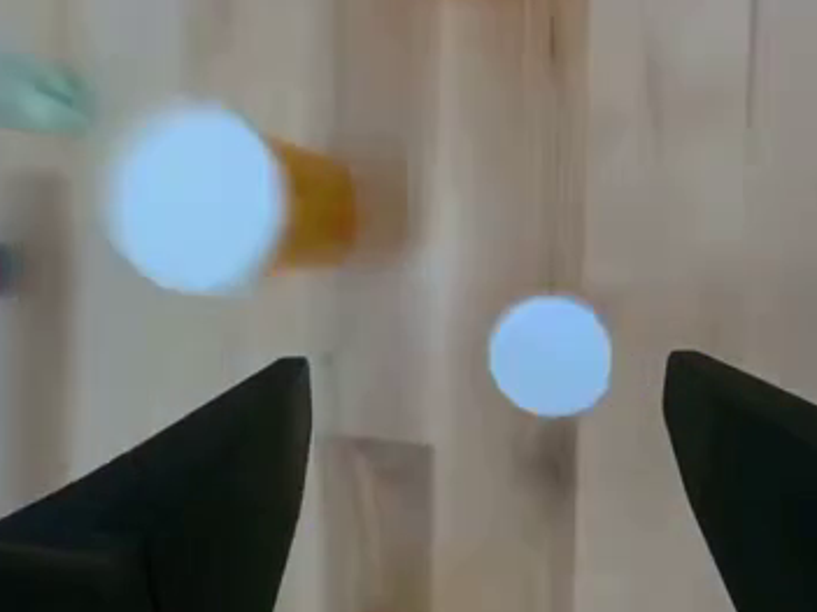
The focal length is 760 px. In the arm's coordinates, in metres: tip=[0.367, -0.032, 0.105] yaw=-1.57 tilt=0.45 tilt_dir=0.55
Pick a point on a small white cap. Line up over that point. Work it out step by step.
Small white cap: at (550, 354)
Going straight down, the gripper lands at: (524, 351)
Offset right in the image ≈ 0.005 m
Offset up in the image ≈ -0.001 m
Image right, in the arm's axes = (cos(yaw), sin(yaw)) = (cos(-1.57), sin(-1.57)) = (0.001, -1.000)
Image up, in the arm's axes = (-sin(yaw), cos(yaw)) = (1.000, 0.001)
Move = offset right * image right + offset up * image up = 0.005 * (0.001, -1.000) + (-0.001) * (1.000, 0.001) = (-0.001, -0.005) m
Goal = tip + move = (0.367, -0.032) + (-0.001, -0.005) = (0.366, -0.037) m
Distance to move = sqrt((-0.001)^2 + (-0.005)^2) = 0.005 m
Lined up already (within 0.02 m)? 0.005 < 0.02, so yes
